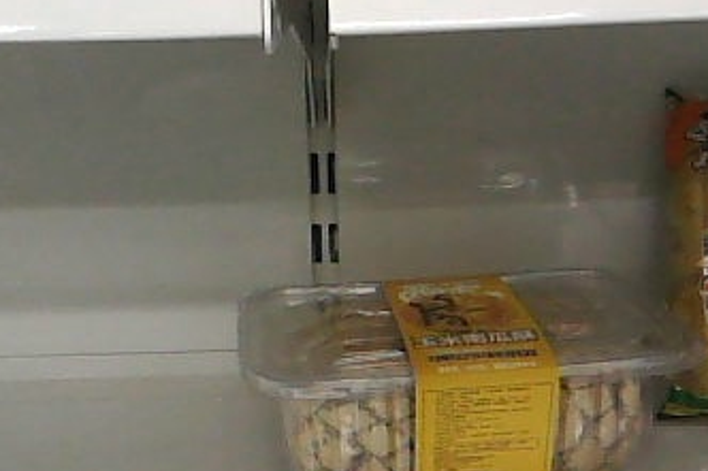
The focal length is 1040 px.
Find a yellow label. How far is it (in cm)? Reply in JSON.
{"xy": [483, 363], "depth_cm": 52.0}
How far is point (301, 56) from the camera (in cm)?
67.5
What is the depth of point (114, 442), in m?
0.661
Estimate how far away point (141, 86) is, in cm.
68.3
